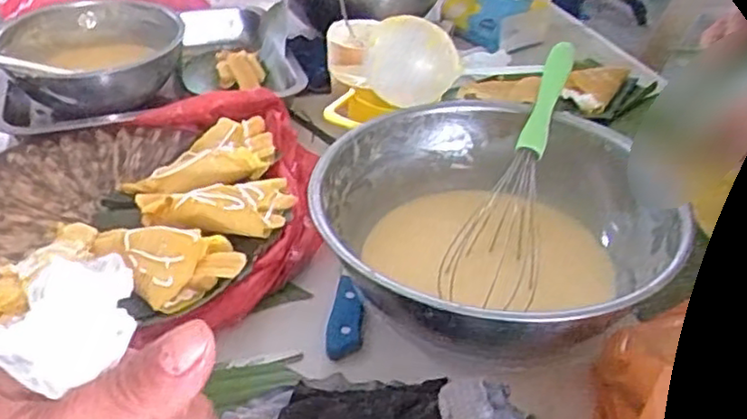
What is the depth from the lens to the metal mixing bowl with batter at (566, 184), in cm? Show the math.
Edges: (312, 223), (694, 223)
True size parallel to the image plane ≈ 28.0 cm
Size in the image = 694 - 312 = 382 px
Focal length ≈ 700 px
Depth = focal length · true size / size in the image = 700 · 28.0 / 382 = 51.3 cm
